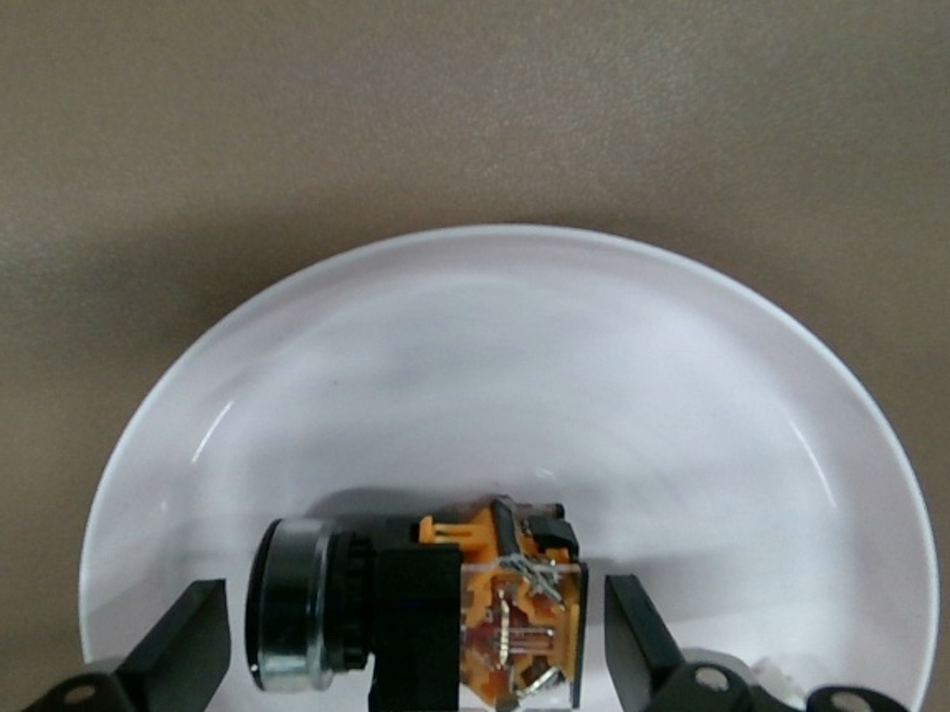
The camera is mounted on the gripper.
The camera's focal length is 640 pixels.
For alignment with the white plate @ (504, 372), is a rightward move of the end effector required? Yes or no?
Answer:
yes
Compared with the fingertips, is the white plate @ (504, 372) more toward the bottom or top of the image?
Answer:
top
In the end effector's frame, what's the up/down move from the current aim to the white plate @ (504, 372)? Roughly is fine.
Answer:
6cm up
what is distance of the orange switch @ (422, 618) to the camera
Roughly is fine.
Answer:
13cm
